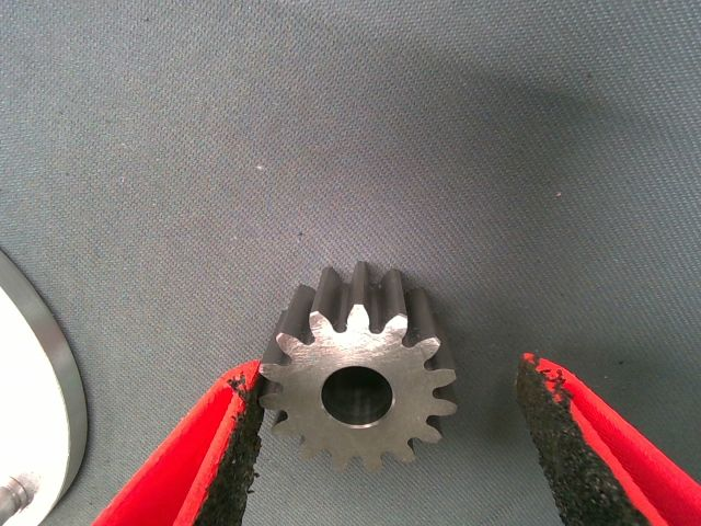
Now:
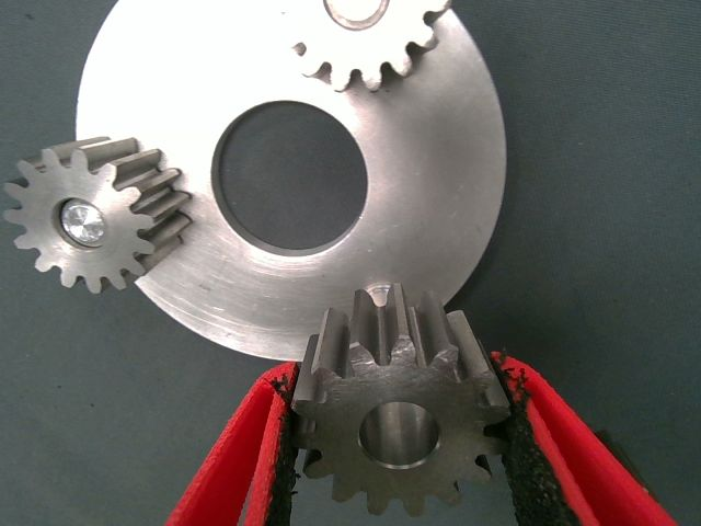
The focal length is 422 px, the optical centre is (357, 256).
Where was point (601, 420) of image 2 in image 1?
out of view
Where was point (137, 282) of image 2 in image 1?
out of view
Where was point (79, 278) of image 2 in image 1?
out of view
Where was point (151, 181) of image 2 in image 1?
out of view
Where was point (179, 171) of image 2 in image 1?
out of view
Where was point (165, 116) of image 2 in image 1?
out of view
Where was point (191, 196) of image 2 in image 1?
out of view
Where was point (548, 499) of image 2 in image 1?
on the gripper
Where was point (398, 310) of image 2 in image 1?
on the gripper
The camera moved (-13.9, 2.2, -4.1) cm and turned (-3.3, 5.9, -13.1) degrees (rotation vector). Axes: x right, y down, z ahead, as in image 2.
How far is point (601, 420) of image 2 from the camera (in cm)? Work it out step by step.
Match in image 1: out of view, so can't triangulate
Depth ≈ 17.9 cm
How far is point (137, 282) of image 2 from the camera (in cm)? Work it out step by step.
Match in image 1: out of view, so can't triangulate
Depth ≈ 14.9 cm
